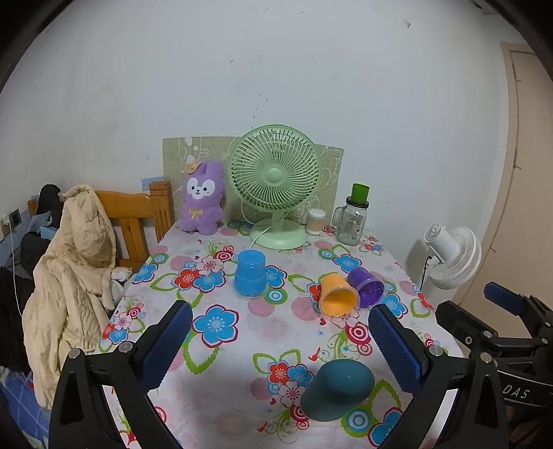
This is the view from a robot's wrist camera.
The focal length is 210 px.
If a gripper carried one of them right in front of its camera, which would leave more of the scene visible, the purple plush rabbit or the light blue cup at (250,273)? the light blue cup
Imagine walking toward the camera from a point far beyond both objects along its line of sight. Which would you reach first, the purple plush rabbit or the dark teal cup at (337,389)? the purple plush rabbit
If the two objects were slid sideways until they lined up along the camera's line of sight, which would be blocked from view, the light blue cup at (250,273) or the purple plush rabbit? the purple plush rabbit
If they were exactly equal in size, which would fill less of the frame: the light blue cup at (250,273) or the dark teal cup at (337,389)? the light blue cup
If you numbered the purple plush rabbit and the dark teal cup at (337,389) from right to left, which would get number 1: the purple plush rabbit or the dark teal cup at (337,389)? the dark teal cup
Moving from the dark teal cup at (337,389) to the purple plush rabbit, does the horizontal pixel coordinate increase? no
